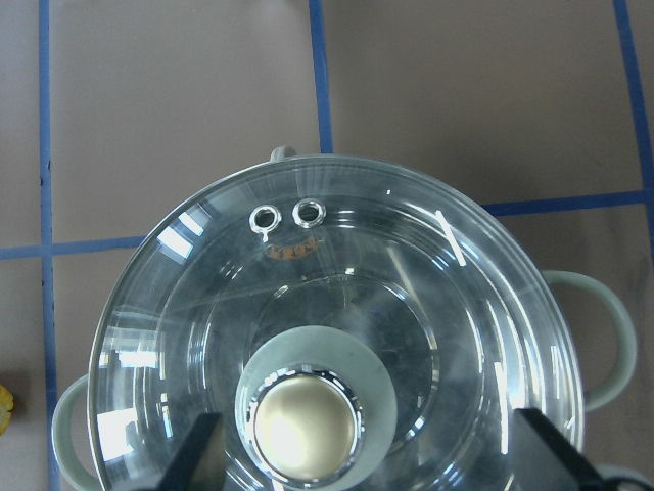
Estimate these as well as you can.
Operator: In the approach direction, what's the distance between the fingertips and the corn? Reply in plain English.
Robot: Along the tool axis, the corn sits beyond the tool tip by 217 millimetres.
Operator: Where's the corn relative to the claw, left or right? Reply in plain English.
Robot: Relative to the end effector, the corn falls on the left.
